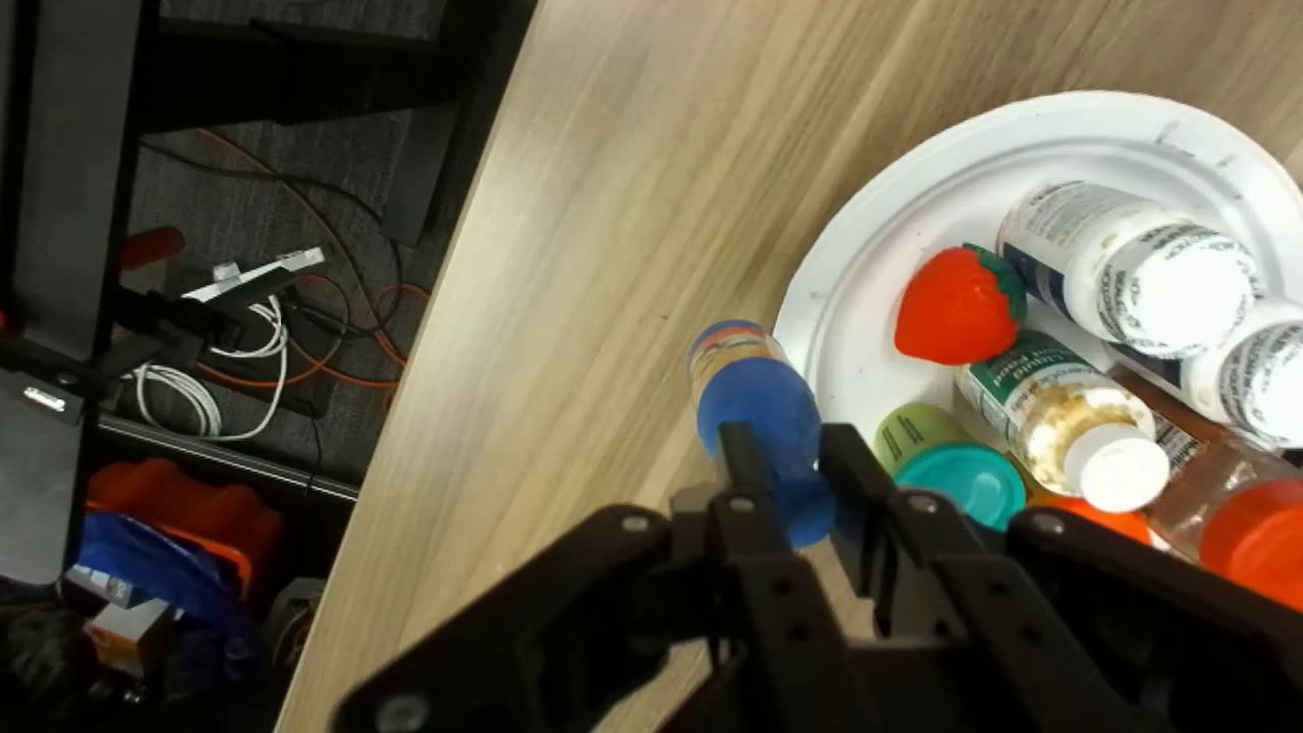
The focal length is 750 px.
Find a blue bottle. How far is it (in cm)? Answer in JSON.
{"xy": [758, 402], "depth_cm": 18.4}
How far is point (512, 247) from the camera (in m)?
0.309
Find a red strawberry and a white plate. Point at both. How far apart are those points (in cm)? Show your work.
Red strawberry: at (957, 307), depth ≈ 27.1 cm
White plate: at (866, 239), depth ≈ 28.3 cm
Gap across the image ≈ 4.0 cm
Depth gap = 28.3 − 27.1 = 1.2 cm
Straight-line distance = √(gap across the image² + depth gap²) = √(4.0² + 1.2²) = 4.2 cm
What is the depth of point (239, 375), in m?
1.509
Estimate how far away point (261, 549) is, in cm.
134.7
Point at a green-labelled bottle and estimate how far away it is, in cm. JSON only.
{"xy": [1054, 406], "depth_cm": 24.9}
